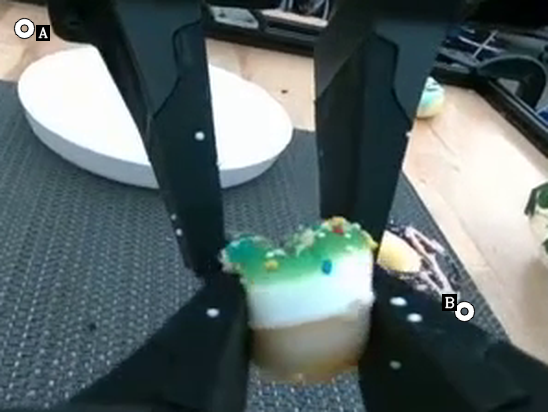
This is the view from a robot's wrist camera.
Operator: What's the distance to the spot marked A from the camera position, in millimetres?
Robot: 544 millimetres
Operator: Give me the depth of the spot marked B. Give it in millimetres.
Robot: 348 millimetres
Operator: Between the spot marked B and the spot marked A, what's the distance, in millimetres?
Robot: 452 millimetres
